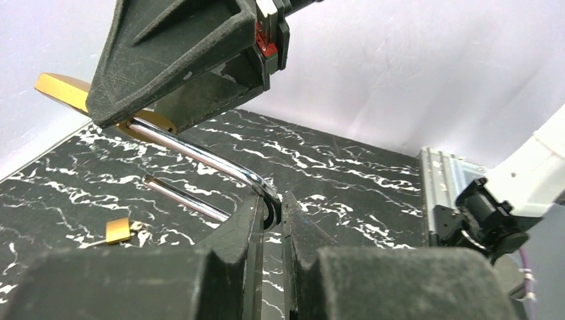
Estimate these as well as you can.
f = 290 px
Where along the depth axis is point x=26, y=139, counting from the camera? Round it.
52 centimeters
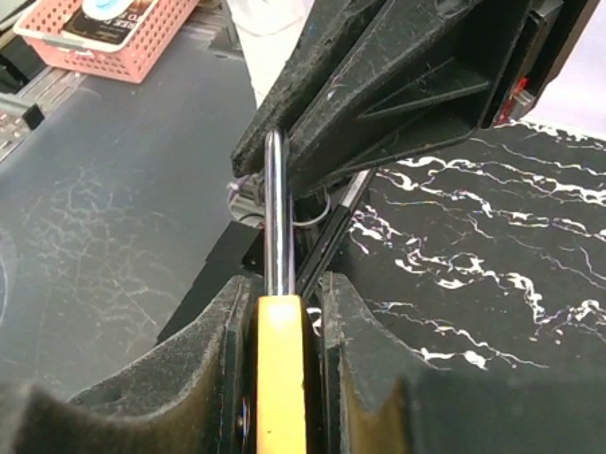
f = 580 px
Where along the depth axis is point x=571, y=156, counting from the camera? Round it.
72 centimeters
